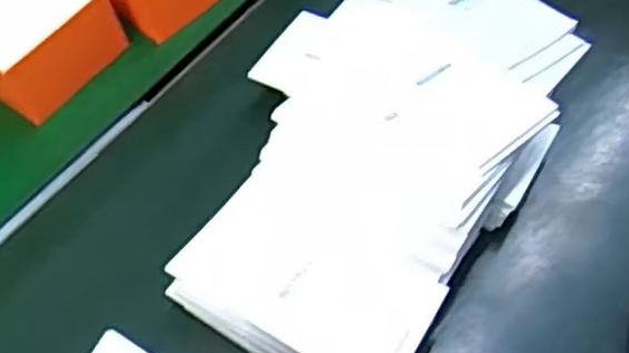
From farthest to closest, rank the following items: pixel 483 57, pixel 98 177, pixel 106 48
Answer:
pixel 106 48, pixel 98 177, pixel 483 57

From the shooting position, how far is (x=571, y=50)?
1.499 feet

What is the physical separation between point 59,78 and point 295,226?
0.708 ft

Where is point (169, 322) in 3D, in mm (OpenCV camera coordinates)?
(-80, 81, 435)

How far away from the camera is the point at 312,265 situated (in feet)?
1.310

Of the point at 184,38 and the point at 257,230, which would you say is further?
the point at 184,38

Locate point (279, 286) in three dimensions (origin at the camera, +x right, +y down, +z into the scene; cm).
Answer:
(-1.7, 5.5, 39.2)

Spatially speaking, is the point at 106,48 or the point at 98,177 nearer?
the point at 98,177

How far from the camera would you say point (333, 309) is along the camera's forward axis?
0.383m

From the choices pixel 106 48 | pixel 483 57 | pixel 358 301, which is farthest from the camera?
pixel 106 48

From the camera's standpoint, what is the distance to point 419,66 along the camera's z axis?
1.438ft

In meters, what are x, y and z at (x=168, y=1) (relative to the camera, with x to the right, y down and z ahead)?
(-0.100, -0.119, 0.540)

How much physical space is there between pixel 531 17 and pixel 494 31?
28mm

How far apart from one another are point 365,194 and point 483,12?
150 millimetres

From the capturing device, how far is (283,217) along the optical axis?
411 millimetres

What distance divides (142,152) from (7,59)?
10.1 centimetres

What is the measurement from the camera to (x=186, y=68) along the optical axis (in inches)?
21.09

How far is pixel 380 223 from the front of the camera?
398 millimetres

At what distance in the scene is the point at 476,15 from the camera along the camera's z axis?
47.3cm

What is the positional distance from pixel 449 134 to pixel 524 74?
0.223ft

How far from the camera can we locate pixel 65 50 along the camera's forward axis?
513 millimetres

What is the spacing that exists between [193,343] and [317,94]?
15.2 cm

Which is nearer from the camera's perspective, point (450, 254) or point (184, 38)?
point (450, 254)
